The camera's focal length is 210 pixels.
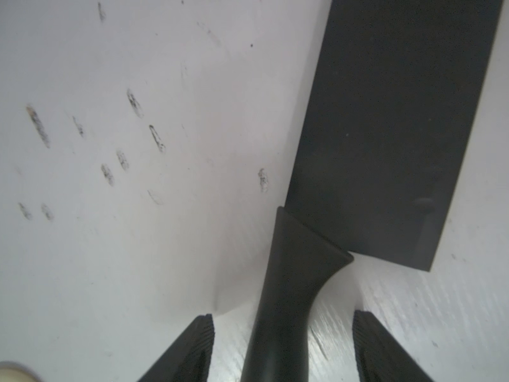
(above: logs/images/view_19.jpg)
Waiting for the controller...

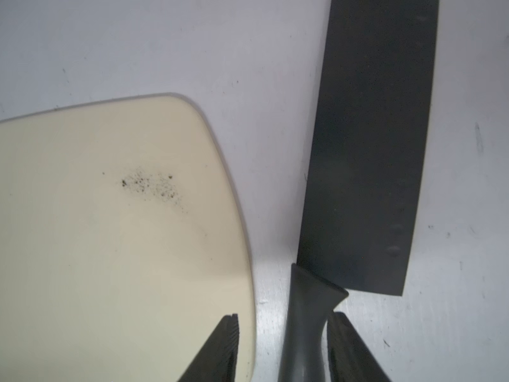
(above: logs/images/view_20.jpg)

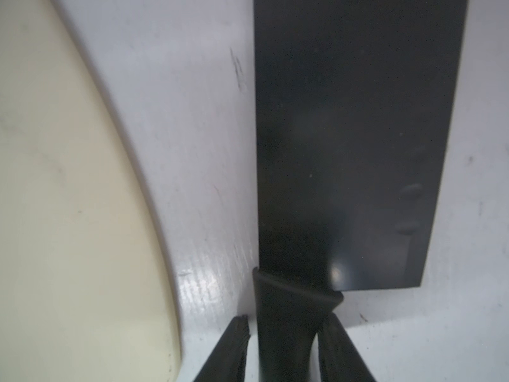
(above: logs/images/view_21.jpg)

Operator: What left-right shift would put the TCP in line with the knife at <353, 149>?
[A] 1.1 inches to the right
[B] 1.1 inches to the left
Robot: A
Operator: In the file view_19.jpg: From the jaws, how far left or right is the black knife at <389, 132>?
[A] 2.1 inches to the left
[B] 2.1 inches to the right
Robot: B
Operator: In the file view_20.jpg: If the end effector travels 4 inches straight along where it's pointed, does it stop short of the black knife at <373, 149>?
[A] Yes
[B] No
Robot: B
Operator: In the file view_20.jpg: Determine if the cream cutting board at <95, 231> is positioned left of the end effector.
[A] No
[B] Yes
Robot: B
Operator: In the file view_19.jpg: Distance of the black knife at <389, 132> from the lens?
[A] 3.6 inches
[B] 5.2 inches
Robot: A
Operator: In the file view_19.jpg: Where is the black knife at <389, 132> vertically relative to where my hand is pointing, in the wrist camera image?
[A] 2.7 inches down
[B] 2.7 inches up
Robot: B
